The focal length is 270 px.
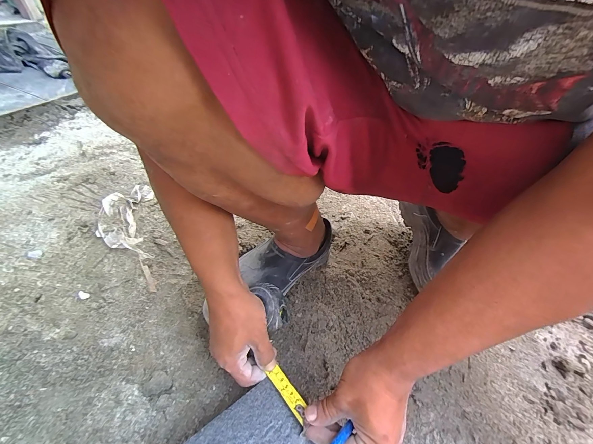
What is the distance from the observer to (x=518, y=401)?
427 mm

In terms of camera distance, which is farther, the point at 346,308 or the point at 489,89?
the point at 346,308

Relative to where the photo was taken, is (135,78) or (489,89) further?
(489,89)

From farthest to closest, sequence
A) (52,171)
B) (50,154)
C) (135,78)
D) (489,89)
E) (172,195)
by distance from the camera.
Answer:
(50,154) → (52,171) → (172,195) → (489,89) → (135,78)

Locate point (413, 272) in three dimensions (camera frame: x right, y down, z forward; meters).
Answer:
(0.235, 0.102, 0.541)

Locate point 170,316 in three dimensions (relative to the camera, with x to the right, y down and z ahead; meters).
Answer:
(-0.204, 0.153, 0.436)

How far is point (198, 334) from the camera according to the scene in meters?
0.417

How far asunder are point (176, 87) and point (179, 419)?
1.320 ft

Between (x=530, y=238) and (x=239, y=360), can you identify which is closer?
(x=530, y=238)

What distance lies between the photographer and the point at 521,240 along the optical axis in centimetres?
19.8

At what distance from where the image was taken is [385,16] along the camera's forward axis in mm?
143

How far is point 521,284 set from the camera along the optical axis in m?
0.195

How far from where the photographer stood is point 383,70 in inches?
8.10

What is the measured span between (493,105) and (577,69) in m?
0.052

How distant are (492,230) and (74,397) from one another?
51.8 centimetres

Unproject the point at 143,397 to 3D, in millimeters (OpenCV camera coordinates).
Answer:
(-209, 239, 368)

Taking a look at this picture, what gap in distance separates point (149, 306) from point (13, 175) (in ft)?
1.689

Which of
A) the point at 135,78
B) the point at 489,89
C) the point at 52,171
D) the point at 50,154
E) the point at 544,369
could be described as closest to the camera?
the point at 135,78

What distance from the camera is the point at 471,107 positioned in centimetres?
21.3

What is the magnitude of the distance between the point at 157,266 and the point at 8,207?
1.085ft

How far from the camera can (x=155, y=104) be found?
0.457 ft

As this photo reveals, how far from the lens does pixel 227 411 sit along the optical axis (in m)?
0.312

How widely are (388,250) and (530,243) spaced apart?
41.6 centimetres
